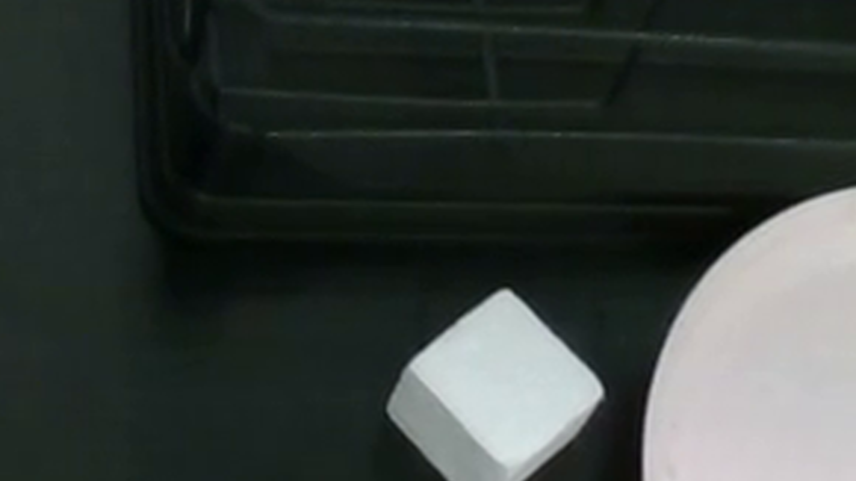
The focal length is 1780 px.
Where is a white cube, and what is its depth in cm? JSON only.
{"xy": [494, 396], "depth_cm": 41.0}
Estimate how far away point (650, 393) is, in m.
0.431
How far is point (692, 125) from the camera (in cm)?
50.0
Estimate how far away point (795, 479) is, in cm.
44.5
